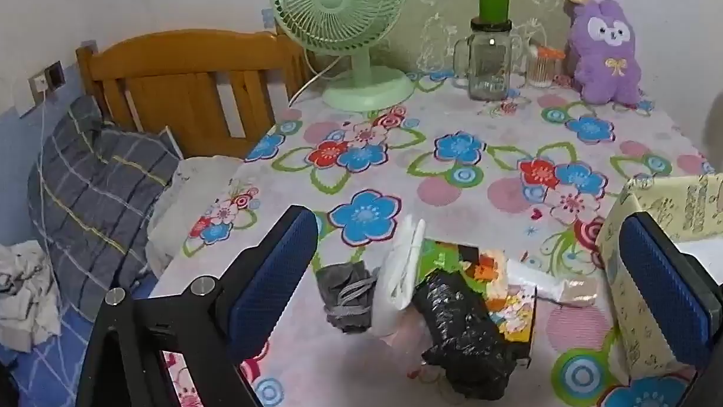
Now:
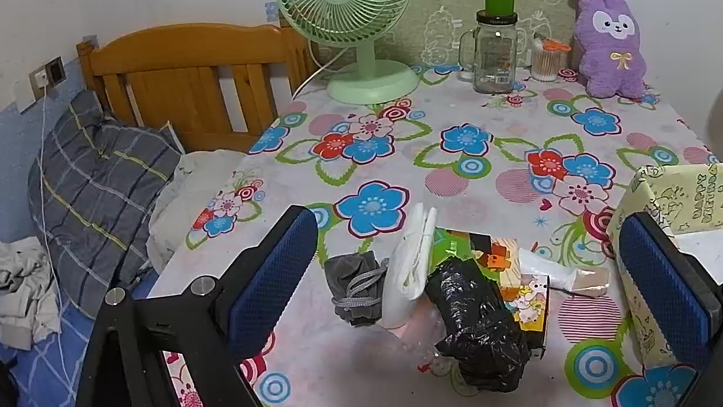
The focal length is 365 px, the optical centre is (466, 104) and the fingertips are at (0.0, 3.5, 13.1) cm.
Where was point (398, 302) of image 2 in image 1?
[387, 312]
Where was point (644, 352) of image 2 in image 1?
[629, 363]
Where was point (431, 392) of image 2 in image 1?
[420, 399]
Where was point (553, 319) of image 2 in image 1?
[540, 329]
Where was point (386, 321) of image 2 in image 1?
[376, 329]
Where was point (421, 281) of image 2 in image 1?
[408, 292]
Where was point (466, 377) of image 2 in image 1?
[454, 385]
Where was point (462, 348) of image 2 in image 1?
[447, 358]
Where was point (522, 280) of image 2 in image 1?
[510, 291]
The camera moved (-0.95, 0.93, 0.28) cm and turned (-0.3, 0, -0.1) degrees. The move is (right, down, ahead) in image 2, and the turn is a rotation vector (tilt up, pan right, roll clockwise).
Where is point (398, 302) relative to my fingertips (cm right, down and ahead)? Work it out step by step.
Same point in image 1: (387, 312)
Lens distortion: too large to triangulate
Depth by eye ≈ 22.2 cm
Right of the camera ≈ -4.7 cm
Down from the camera ≈ 13.6 cm
From the fingertips = (right, down, depth) - fingertips = (-4.7, 13.6, 22.2) - (0.0, 3.5, 13.1) = (-4.7, 10.1, 9.1) cm
Between the fingers? no
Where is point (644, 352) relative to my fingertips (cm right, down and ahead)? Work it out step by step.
Same point in image 1: (629, 363)
Lens distortion: too large to triangulate
Depth by eye ≈ 21.3 cm
Right of the camera ≈ 14.0 cm
Down from the camera ≈ 19.5 cm
From the fingertips = (right, down, depth) - fingertips = (14.0, 19.5, 21.3) - (0.0, 3.5, 13.1) = (14.0, 16.0, 8.2) cm
Between the fingers? no
